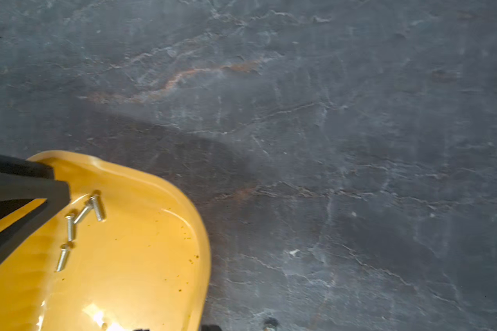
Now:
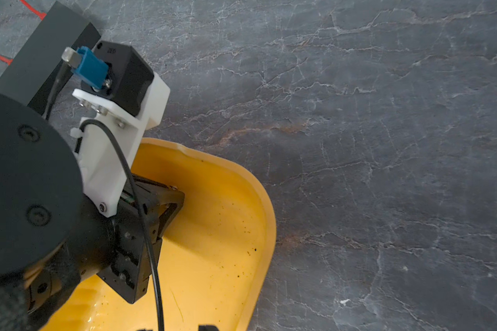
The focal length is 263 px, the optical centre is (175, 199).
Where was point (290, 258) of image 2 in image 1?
[241, 211]
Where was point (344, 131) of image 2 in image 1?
[299, 68]
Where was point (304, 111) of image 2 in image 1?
[257, 46]
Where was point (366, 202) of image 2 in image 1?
[319, 147]
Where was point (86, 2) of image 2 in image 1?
out of view
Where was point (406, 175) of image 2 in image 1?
[360, 115]
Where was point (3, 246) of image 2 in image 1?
moved
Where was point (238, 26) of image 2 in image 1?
out of view
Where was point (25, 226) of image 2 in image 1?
moved
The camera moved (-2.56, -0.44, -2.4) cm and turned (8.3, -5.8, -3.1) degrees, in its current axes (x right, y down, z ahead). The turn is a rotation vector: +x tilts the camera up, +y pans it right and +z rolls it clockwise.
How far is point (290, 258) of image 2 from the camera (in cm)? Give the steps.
Same point in image 1: (241, 211)
Lens distortion: small
Corrected for the turn = (241, 211) rotated by (-8.3, 5.8, 3.1) degrees = (270, 255)
Shift in x = 270 - 290 = -20 px
Pixels from centre = 270 - 175 = 95 px
Depth = (focal length * move right - pixels from centre * move ahead) / shift = (263 * (-2.56) - 95 * (-2.4)) / (-20) = (-673.28 - (-228)) / (-20) = -445.28 / (-20) = 22.3 cm
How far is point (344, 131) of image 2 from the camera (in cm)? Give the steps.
Same point in image 1: (299, 68)
Lens distortion: small, but non-square pixels can throw off triangulation
Depth by eye: about 23.2 cm
